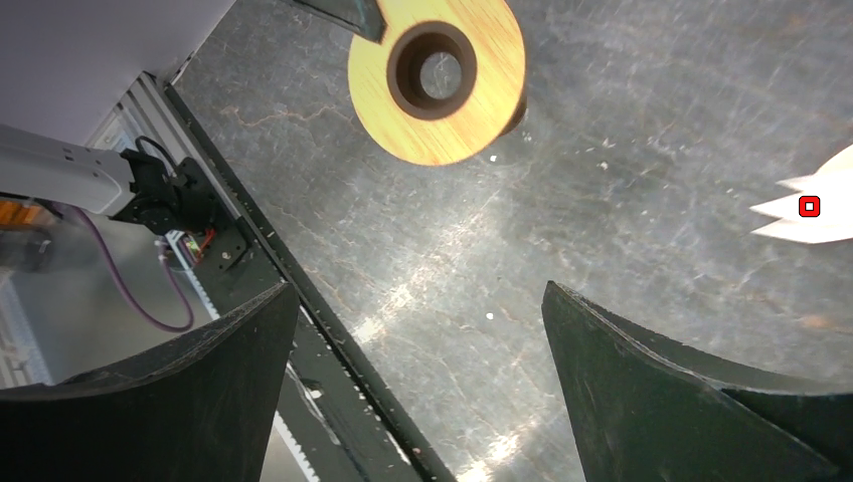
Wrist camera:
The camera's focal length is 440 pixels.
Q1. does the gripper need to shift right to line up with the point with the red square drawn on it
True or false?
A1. true

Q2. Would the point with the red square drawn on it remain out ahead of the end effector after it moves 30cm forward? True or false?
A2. false

